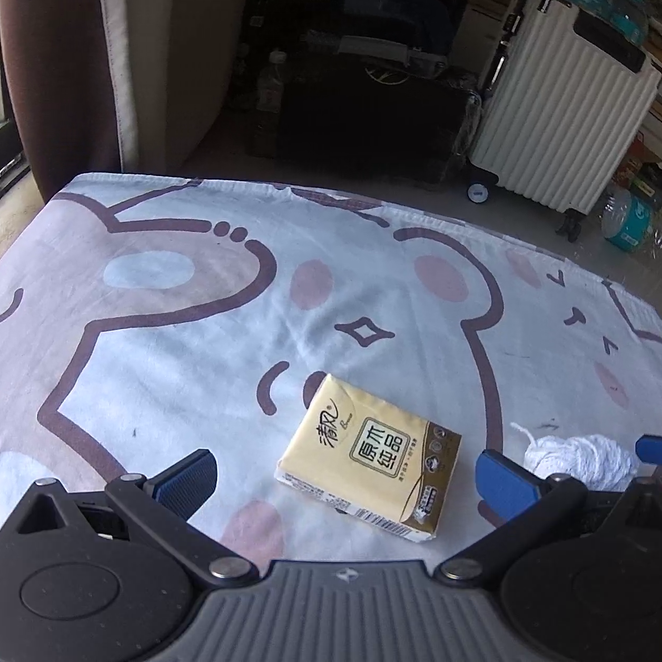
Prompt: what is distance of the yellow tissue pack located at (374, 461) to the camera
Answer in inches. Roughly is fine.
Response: 7 in

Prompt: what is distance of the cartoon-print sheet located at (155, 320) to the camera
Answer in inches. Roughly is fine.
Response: 8 in

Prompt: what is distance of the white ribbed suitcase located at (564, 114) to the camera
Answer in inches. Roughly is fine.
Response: 24 in

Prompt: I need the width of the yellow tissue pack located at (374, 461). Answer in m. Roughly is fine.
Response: 0.07 m

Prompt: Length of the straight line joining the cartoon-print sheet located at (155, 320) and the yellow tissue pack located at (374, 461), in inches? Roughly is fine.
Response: 6 in

